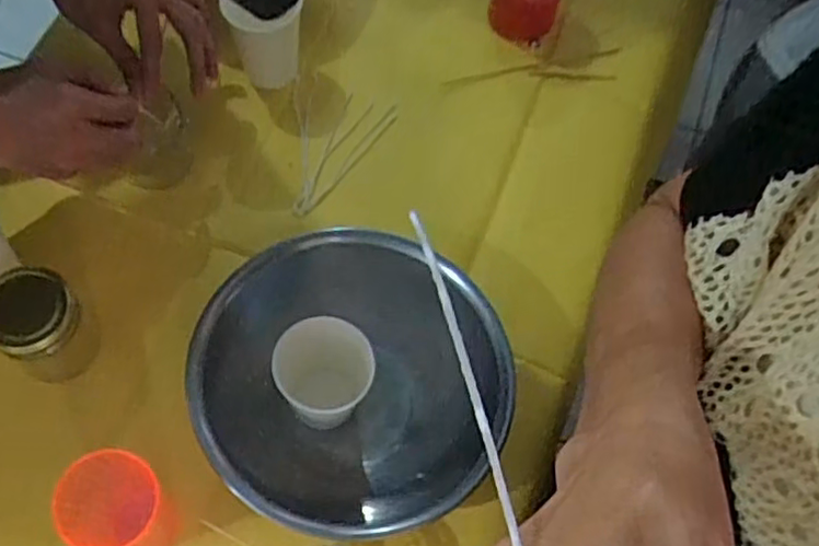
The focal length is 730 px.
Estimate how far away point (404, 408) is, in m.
0.534
